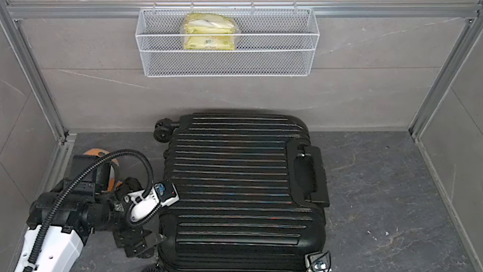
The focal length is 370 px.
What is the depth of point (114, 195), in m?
0.714
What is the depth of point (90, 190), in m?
0.574
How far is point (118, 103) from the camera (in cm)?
120.1
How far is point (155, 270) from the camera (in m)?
0.875
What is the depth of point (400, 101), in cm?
118.9
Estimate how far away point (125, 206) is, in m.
0.646
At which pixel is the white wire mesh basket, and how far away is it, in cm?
(191, 42), 88.1 cm
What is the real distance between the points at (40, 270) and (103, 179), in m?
0.183
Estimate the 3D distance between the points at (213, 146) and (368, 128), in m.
0.630
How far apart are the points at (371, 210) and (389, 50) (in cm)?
45.4
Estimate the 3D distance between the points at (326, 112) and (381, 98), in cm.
17.3
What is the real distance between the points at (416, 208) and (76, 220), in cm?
92.7
